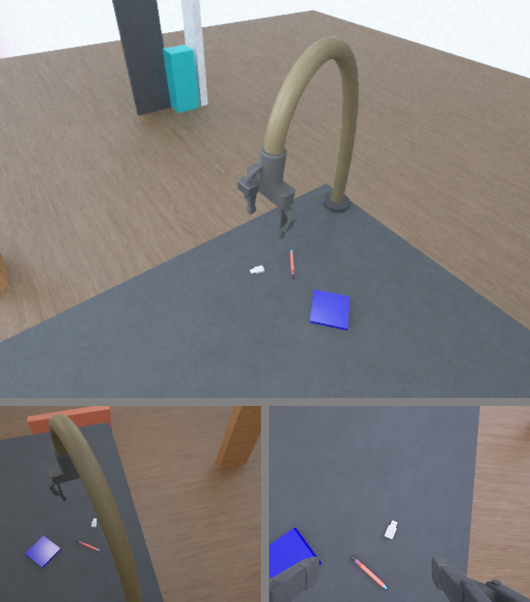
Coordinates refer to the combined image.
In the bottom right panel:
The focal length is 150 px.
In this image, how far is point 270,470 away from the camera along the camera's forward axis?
291 mm

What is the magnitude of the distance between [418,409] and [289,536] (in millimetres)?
378

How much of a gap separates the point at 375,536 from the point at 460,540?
0.19 m

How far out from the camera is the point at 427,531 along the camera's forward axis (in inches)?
12.80

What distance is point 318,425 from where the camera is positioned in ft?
0.99

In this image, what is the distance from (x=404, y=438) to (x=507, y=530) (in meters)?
1.13

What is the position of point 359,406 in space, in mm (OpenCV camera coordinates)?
(-87, -208, 313)

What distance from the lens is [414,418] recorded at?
12.85 inches

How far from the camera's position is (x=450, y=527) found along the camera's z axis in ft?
1.09

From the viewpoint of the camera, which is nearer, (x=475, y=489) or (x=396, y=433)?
(x=396, y=433)

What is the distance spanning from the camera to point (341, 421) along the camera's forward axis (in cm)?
30.9

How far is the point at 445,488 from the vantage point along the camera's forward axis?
0.33 metres

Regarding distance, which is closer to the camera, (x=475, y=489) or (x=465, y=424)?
(x=465, y=424)

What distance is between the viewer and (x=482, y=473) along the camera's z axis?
1083 mm

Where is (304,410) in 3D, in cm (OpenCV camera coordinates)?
(-20.0, -19.5, 30.0)

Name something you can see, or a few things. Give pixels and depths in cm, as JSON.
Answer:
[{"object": "plug", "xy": [391, 530], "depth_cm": 30.8}, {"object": "tile", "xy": [284, 553], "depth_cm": 28.3}, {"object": "pen", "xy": [368, 572], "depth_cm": 30.2}]

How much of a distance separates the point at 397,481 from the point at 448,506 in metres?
0.12
